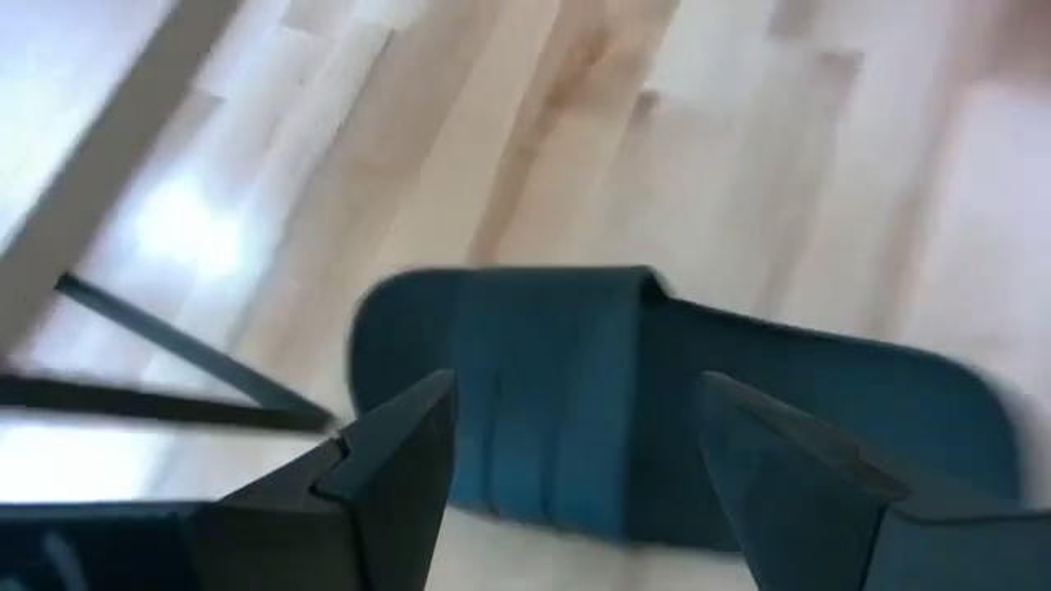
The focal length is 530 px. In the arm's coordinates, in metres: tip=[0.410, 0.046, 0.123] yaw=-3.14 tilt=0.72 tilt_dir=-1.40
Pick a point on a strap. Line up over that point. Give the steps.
Strap: pixel (550, 403)
Going straight down, the gripper lands at: (594, 439)
Offset right in the image ≈ -0.015 m
Offset up in the image ≈ 0.013 m
Image right, in the arm's axes = (cos(yaw), sin(yaw)) = (cos(-3.14), sin(-3.14)) = (-1.000, -0.002)
Image up, in the arm's axes = (-sin(yaw), cos(yaw)) = (0.002, -1.000)
Move = offset right * image right + offset up * image up = -0.015 * (-1.000, -0.002) + 0.013 * (0.002, -1.000) = (0.015, -0.013) m
Goal = tip + move = (0.410, 0.046) + (0.015, -0.013) = (0.425, 0.033) m
Distance to move = sqrt(0.015^2 + (-0.013)^2) = 0.01985 m
Lined up already (within 0.02 m)? 0.01985 < 0.02, so yes
